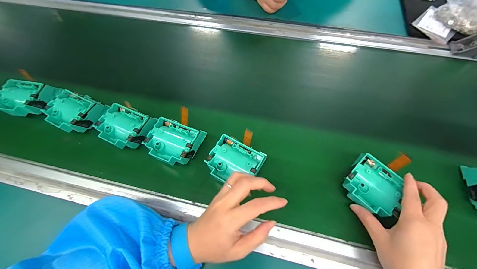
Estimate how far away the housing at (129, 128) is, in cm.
35.0
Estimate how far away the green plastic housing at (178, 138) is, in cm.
33.5
